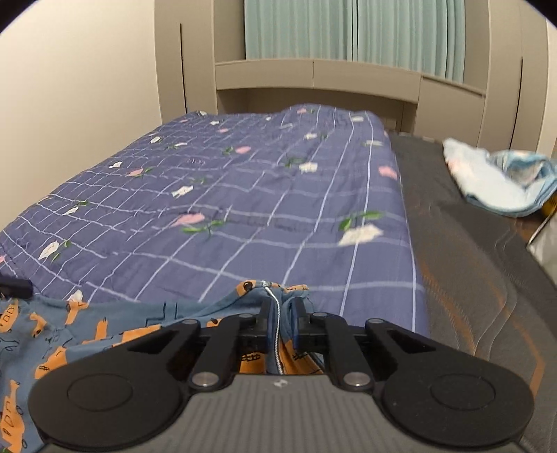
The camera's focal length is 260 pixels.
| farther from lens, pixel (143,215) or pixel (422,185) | pixel (422,185) |
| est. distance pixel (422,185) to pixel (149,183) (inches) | 25.3 |
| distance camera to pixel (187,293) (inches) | 9.6 |
